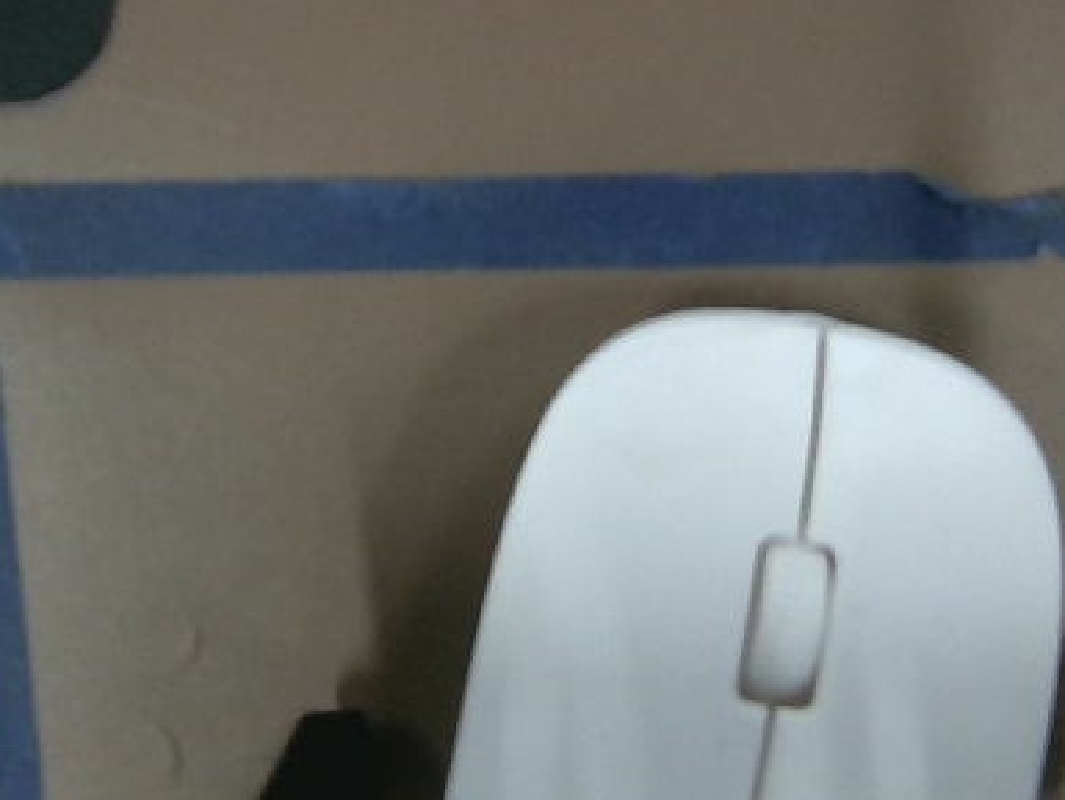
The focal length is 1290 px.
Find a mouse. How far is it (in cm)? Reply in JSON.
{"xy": [756, 710], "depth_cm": 12.3}
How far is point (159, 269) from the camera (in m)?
0.14
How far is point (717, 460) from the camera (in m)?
0.12
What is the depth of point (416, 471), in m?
0.14
